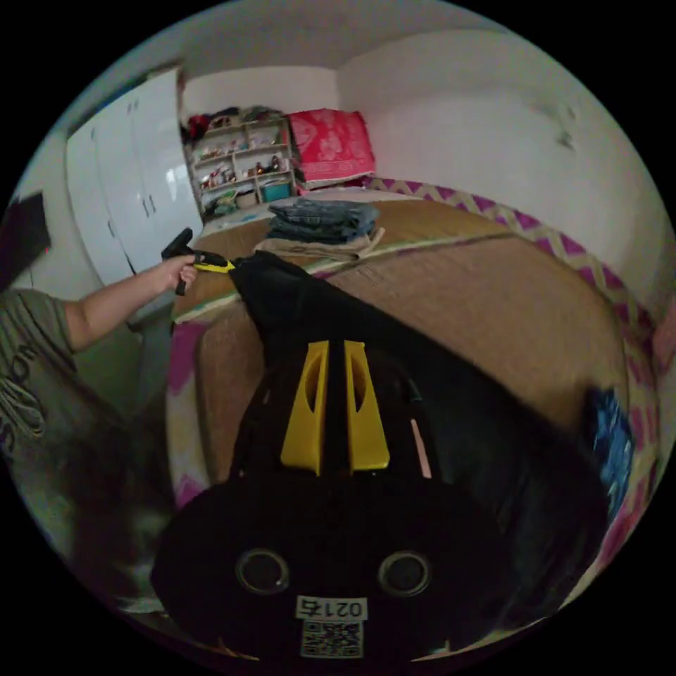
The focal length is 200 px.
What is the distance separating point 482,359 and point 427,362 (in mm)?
151

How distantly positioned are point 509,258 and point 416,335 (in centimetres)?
97.9

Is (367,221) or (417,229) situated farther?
(417,229)

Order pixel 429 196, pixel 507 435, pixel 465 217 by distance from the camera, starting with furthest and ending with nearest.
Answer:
pixel 429 196, pixel 465 217, pixel 507 435

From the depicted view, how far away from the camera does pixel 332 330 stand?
1.498 feet

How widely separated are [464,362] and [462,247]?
2.662 ft

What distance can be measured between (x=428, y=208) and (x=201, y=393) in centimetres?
215.5

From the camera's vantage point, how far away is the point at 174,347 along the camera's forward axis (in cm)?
48.4

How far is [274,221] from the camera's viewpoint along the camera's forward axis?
0.76 meters

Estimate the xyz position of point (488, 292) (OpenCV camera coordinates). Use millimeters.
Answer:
(529, -176, 576)

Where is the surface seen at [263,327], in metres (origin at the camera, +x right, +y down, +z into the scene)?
(-0.188, -0.037, 0.479)

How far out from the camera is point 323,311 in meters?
0.50

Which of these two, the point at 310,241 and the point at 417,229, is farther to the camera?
the point at 417,229

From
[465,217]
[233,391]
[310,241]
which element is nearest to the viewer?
[233,391]

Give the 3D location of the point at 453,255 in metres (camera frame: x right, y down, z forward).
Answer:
(0.520, -0.392, 0.771)

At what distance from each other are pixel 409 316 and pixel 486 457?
368 millimetres

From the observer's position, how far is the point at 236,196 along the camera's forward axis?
7.825ft

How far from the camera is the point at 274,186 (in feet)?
8.14

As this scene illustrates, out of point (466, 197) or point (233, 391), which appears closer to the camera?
point (233, 391)

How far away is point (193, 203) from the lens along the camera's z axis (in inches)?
67.66

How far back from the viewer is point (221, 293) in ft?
2.11

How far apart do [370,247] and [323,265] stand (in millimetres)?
213

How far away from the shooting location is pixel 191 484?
243 millimetres
